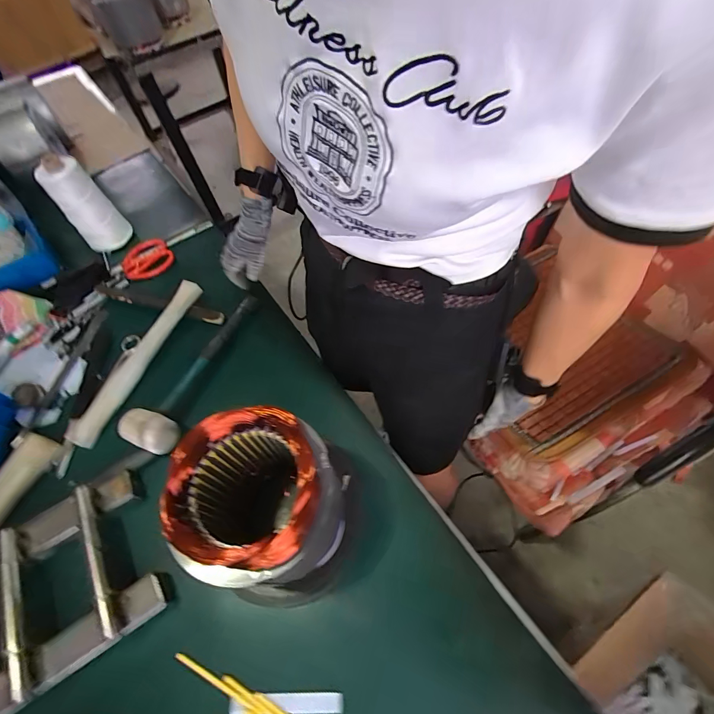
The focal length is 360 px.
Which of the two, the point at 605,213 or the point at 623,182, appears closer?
the point at 623,182

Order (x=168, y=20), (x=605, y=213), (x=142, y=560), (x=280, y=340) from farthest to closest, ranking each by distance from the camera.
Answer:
(x=168, y=20), (x=280, y=340), (x=142, y=560), (x=605, y=213)

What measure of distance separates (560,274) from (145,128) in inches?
95.39

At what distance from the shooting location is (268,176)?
510 mm

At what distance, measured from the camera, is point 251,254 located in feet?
1.852

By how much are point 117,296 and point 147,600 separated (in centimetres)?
47.8

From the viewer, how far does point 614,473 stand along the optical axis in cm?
60.6

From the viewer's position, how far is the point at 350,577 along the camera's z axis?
39.8 centimetres

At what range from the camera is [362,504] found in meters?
0.426

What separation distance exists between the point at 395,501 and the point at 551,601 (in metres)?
0.853

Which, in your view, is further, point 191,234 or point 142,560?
point 191,234

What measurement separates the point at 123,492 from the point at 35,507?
117mm

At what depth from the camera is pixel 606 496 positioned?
2.023 ft

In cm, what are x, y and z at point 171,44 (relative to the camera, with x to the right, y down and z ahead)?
(-61.0, -103.0, 117.1)

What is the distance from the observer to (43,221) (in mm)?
754

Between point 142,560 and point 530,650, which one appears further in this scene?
point 142,560

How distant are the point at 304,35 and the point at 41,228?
2.763ft

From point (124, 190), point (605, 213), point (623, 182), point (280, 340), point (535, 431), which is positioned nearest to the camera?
point (623, 182)

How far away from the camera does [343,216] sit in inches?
11.27

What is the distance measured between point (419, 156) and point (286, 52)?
98mm

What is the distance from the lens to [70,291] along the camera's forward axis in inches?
26.02

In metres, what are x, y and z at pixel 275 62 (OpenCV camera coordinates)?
(-0.050, -0.181, 0.219)

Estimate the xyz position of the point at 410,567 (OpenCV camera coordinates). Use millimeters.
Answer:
(62, 242, 409)
